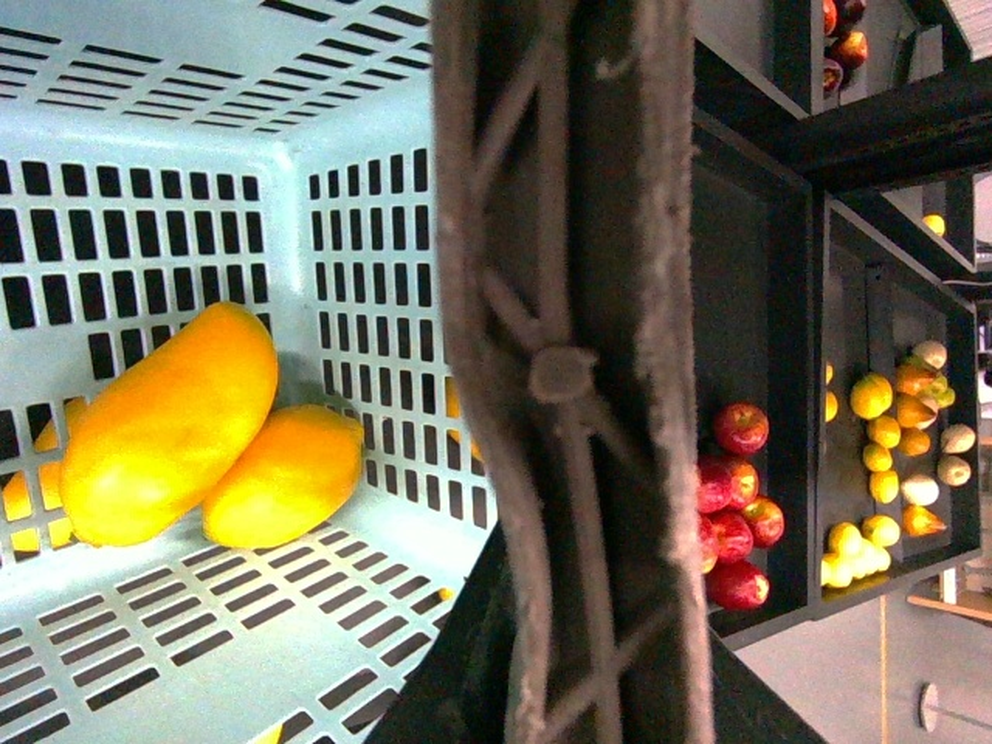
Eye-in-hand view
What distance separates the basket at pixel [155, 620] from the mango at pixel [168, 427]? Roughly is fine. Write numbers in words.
eight centimetres
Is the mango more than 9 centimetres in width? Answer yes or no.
no
